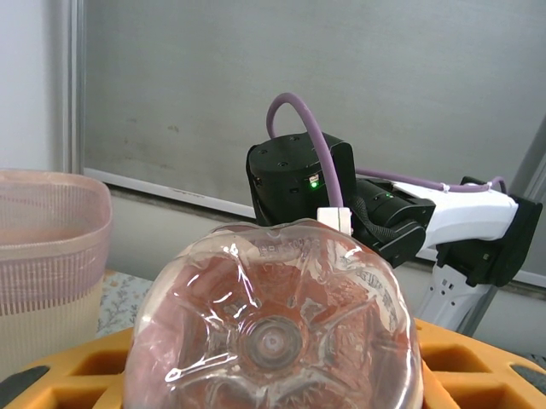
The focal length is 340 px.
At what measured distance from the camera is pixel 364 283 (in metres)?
0.07

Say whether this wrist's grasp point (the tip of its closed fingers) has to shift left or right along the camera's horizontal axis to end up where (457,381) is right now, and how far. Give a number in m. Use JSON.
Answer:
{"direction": "right", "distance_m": 0.031}

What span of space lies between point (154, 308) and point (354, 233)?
0.22 metres

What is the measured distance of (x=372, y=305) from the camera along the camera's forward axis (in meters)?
0.07

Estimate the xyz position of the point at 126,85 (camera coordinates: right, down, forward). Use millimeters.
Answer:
(-338, -283, 792)

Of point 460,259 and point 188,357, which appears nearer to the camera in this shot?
point 188,357

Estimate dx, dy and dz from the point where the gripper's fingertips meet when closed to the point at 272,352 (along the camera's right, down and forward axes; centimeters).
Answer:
(-0.1, -0.6, -2.9)

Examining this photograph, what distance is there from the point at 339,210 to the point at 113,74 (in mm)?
804

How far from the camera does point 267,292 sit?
71 millimetres

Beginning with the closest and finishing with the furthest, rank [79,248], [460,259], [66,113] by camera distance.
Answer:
[79,248] → [460,259] → [66,113]

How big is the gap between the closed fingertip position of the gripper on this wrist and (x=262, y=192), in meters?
0.14

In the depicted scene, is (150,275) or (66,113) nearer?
(66,113)

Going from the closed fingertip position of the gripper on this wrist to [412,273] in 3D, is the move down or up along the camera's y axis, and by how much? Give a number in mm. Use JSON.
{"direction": "down", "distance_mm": 145}

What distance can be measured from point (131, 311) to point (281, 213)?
24.84 inches

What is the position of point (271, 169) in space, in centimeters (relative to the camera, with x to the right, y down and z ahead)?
(0.2, -2.3, 21.5)

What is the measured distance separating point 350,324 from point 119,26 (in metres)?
0.87

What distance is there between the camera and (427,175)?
2.555 ft

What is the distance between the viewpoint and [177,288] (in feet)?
0.23

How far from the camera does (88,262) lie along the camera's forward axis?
41.7 cm

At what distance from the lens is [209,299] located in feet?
0.23

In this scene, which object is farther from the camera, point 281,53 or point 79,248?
point 281,53

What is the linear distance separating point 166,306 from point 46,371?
0.96 inches

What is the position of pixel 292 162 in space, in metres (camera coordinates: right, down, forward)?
(0.015, -0.027, 0.218)

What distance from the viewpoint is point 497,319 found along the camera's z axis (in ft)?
2.87

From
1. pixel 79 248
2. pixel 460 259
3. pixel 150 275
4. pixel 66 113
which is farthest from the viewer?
pixel 150 275

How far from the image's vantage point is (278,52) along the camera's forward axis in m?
0.73

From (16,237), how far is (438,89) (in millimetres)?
859
